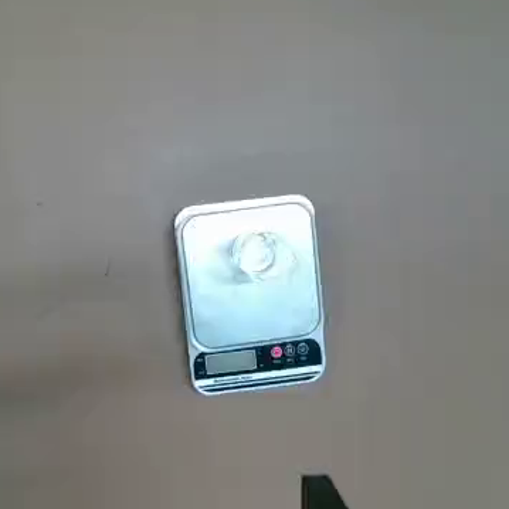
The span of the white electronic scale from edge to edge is 5.8 in.
